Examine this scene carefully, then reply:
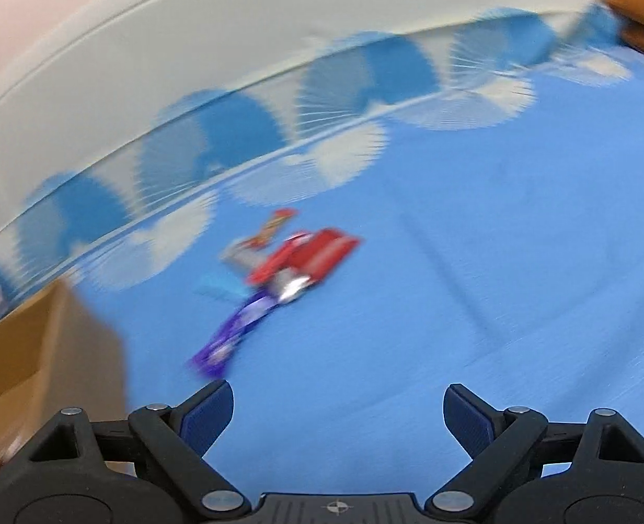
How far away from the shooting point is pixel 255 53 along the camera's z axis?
562 mm

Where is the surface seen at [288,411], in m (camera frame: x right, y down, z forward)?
(-0.030, 0.126, 0.315)

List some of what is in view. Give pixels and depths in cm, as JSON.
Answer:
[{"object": "cloth", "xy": [526, 269], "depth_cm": 33.3}, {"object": "purple bar", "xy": [233, 332], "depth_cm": 38.3}]

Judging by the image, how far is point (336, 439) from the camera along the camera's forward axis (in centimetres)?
28.1

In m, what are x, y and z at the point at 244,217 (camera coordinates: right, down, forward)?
(-0.112, -0.065, 0.557)

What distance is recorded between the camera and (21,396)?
16.15 inches

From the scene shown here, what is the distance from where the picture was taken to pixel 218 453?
30.6 centimetres

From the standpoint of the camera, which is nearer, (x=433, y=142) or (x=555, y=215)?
(x=555, y=215)

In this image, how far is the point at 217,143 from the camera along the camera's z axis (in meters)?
0.615

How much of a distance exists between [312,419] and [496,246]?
0.241 m

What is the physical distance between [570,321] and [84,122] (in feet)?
2.341

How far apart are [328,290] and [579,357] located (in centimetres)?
24.9

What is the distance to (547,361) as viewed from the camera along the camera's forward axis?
26.2cm

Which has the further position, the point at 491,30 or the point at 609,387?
the point at 491,30

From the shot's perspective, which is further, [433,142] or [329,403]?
[433,142]

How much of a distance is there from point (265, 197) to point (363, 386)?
352 millimetres

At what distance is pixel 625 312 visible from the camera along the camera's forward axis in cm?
25.8

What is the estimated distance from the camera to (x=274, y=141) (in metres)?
0.634
